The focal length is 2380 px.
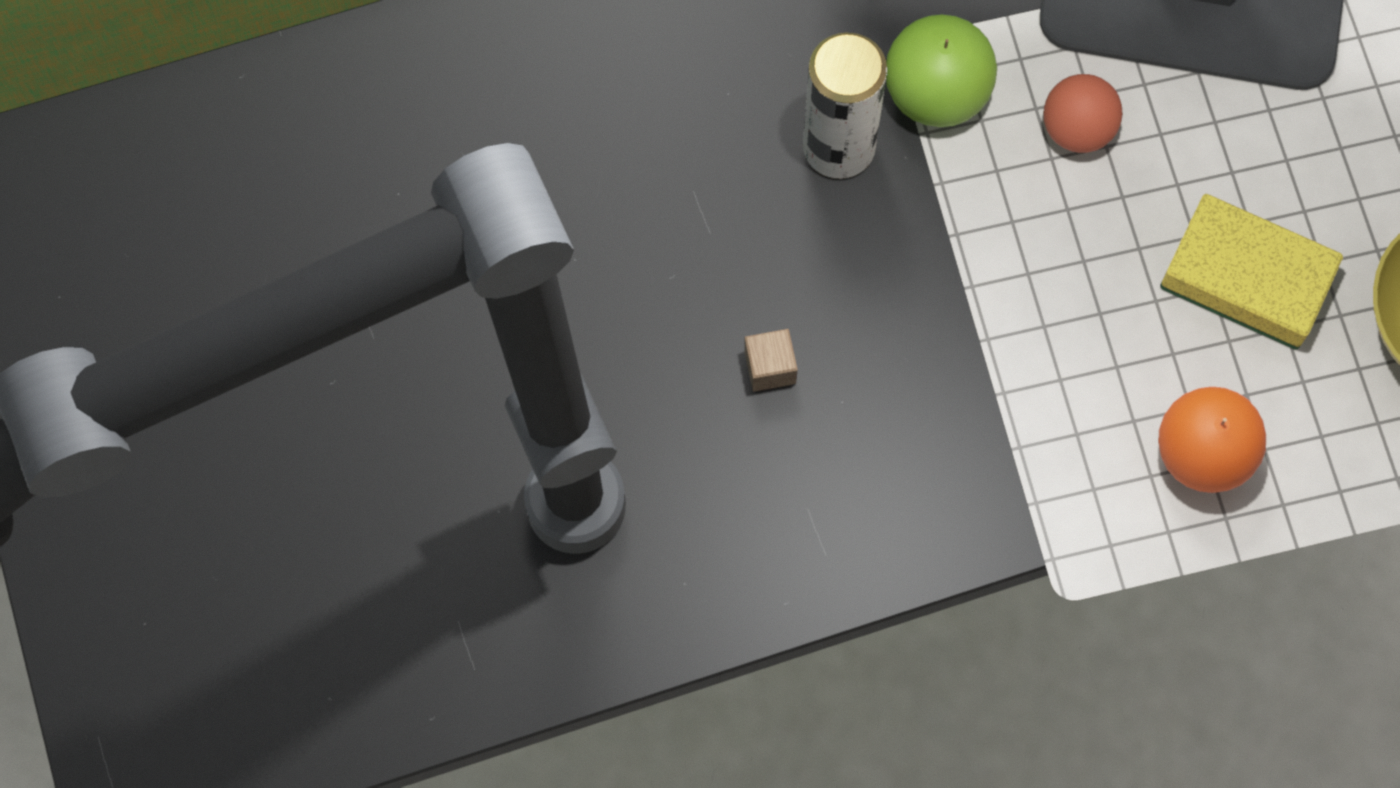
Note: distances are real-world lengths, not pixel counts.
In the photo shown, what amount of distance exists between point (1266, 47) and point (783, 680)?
92.7 centimetres

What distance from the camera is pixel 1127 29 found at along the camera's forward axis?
1.759m

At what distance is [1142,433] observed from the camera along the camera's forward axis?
1668 mm

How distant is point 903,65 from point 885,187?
9.2cm

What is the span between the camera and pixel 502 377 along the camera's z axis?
1.685 metres

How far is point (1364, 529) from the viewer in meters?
1.644

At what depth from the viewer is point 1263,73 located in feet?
5.729

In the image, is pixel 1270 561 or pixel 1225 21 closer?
pixel 1225 21

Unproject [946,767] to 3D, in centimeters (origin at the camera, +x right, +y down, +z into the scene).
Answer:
(24.8, 37.6, 239.2)

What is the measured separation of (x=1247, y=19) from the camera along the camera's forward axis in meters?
1.760

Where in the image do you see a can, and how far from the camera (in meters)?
(843,104), 1.612 meters

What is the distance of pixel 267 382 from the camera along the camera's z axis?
168.6cm

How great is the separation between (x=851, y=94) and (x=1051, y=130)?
0.182 metres

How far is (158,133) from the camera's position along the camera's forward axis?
5.739 feet

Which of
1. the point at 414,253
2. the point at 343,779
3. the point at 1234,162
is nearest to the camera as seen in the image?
the point at 414,253

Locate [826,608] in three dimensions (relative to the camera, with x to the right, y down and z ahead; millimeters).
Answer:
(87, 147, 1629)

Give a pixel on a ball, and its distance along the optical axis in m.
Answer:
[1082, 113], 1.689 m

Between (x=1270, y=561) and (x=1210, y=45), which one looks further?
(x=1270, y=561)

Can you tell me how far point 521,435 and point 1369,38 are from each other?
0.734 metres
